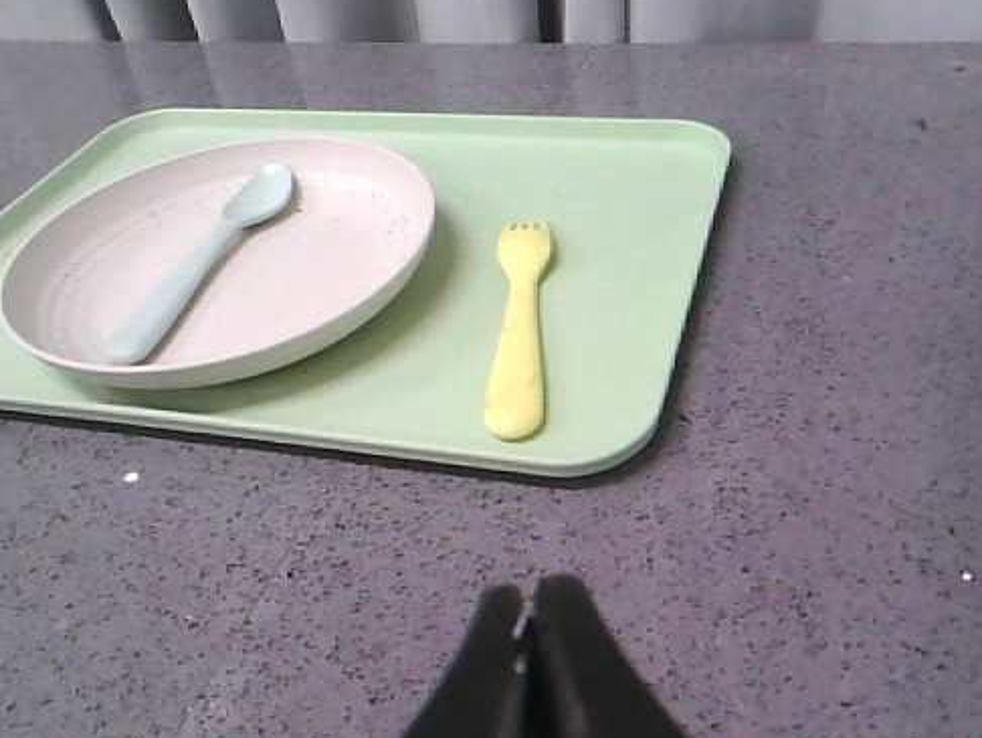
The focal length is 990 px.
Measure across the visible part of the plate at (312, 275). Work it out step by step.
True size ~ 18.8 cm
Opposite edges: (2, 319), (434, 211)
Size in pixels = sqrt((434 - 2)**2 + (319 - 211)**2) = 445 px
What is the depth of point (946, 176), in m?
0.48
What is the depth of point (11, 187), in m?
0.58
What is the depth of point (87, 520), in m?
0.37
